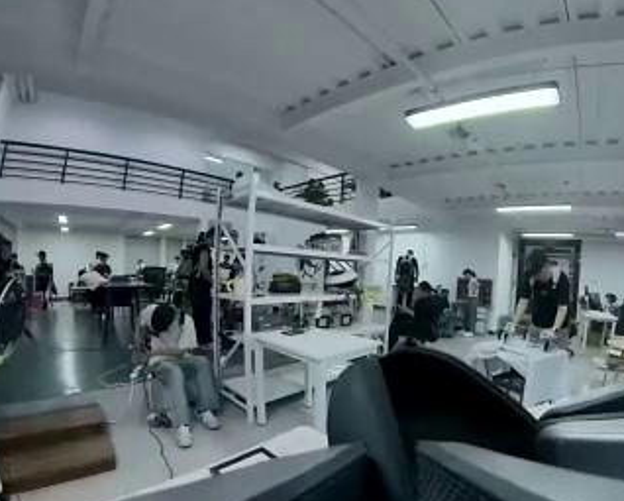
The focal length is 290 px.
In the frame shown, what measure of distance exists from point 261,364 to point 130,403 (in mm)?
1203

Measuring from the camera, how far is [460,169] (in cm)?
356.9

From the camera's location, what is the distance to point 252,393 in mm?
2277

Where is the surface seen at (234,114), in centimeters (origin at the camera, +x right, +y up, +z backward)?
(-76.0, 128.1, -281.3)

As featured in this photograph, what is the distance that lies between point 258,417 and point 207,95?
2787 millimetres

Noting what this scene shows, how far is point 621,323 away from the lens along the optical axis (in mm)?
3081

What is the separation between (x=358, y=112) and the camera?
2957 millimetres

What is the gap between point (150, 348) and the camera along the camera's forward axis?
249.4 centimetres

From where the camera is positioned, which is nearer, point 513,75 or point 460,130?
point 513,75

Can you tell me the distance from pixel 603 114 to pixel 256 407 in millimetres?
4044

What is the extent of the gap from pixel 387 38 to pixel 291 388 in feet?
9.61

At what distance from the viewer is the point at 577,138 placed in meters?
2.31

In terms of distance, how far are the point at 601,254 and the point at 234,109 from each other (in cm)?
632.3

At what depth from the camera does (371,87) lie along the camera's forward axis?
226.0cm

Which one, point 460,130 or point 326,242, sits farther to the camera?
point 326,242

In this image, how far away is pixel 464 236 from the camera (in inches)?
199.16

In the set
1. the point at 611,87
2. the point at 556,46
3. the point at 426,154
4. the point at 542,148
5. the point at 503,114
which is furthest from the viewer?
the point at 426,154

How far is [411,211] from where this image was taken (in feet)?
18.95

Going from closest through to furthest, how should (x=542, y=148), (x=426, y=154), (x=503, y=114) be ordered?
1. (x=503, y=114)
2. (x=542, y=148)
3. (x=426, y=154)

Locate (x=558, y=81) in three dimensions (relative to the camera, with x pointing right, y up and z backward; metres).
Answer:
(1.799, 1.432, -1.689)

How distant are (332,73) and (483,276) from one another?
4209mm

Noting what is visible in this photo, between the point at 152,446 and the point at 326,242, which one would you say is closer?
the point at 152,446

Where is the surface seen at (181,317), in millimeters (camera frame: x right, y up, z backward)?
(-1143, -545, -2525)
